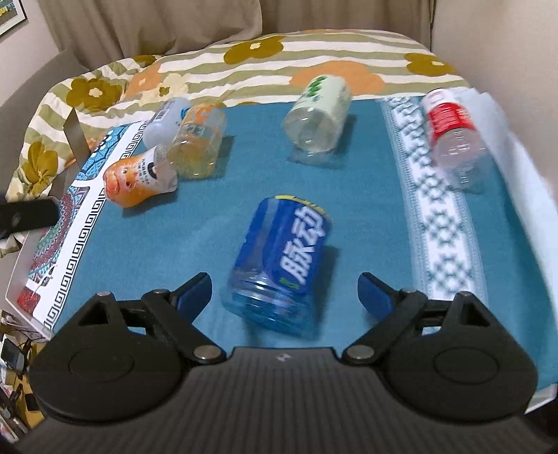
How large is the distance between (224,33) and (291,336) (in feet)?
4.67

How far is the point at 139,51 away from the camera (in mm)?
1176

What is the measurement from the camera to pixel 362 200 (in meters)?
0.25

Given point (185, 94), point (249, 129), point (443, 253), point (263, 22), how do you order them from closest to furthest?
point (443, 253), point (249, 129), point (185, 94), point (263, 22)

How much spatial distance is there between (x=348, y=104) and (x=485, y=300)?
255 mm

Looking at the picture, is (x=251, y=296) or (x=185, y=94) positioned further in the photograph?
(x=185, y=94)

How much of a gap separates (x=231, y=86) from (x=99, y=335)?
88.8 cm

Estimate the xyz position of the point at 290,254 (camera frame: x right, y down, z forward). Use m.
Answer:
(0.005, 0.024, 0.168)

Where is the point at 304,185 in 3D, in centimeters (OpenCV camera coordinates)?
(2.3, -3.4, 26.9)

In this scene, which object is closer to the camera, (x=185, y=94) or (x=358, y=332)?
(x=358, y=332)

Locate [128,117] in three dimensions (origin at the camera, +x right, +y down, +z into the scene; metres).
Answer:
(-0.606, -0.394, 0.842)

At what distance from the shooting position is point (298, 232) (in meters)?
0.17

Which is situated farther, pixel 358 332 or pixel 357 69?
pixel 357 69

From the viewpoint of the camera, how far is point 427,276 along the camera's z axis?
0.19m

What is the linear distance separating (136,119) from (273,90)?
20.72 inches

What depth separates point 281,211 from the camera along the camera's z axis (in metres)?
0.18

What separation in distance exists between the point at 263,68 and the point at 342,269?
32.78 inches

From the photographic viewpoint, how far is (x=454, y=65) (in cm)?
79.3

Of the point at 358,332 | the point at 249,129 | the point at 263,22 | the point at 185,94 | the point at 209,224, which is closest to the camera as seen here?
the point at 358,332

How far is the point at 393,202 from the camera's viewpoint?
23.9 centimetres

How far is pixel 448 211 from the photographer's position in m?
0.22

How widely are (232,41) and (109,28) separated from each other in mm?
842

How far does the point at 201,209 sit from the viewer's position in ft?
0.90
